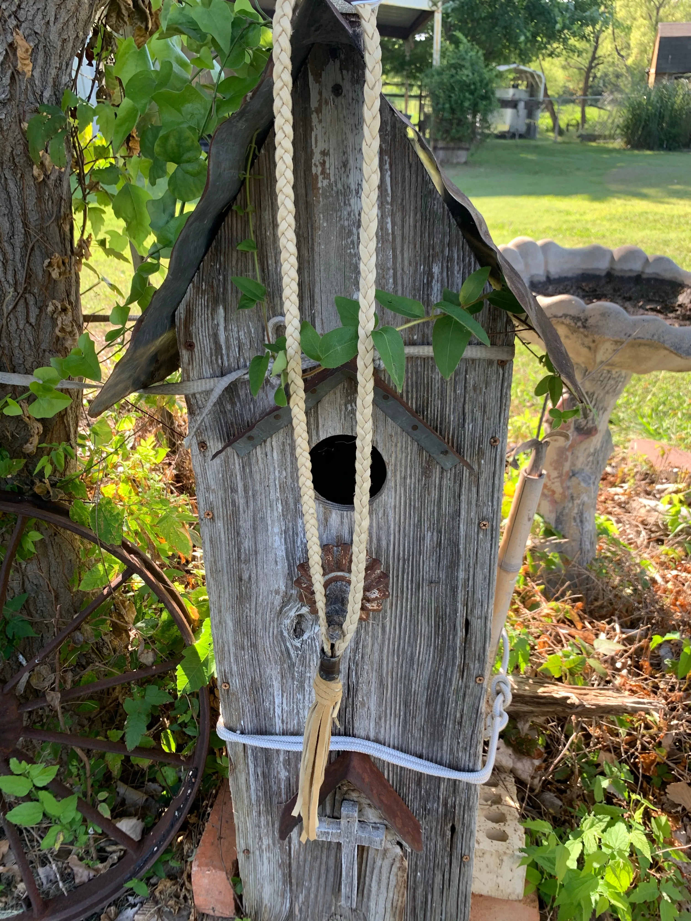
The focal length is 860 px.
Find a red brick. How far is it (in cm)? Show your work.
Pixel: (216, 861)
Opposite edges: (211, 914), (226, 782)
Size in the image = √((226 − 211)² + (914 − 782)²) = 133 px
Actual size ≈ 10.9 cm
Distance = focal length × actual size / size in the image = 860 × 10.9 / 133 = 70.5 cm
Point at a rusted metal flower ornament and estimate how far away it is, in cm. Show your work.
Pixel: (342, 586)
Opposite edges: (295, 581), (388, 590)
Size in the image = √((388 − 295)² + (590 − 581)²) = 93 px
Actual size ≈ 5.9 cm
Distance = focal length × actual size / size in the image = 860 × 5.9 / 93 = 54.6 cm
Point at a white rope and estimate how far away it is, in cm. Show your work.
Pixel: (401, 757)
Opposite edges: (224, 740), (506, 724)
Size in the image = √((506 − 224)² + (740 − 724)²) = 282 px
Actual size ≈ 19.9 cm
Distance = focal length × actual size / size in the image = 860 × 19.9 / 282 = 60.7 cm
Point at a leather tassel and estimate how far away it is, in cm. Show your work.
Pixel: (317, 743)
Opposite edges: (302, 841), (332, 658)
Size in the image = √((332 − 302)² + (841 − 658)²) = 185 px
Actual size ≈ 11.3 cm
Distance = focal length × actual size / size in the image = 860 × 11.3 / 185 = 52.5 cm
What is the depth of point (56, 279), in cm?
65.1
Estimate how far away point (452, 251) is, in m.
0.46
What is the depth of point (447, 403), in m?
0.50
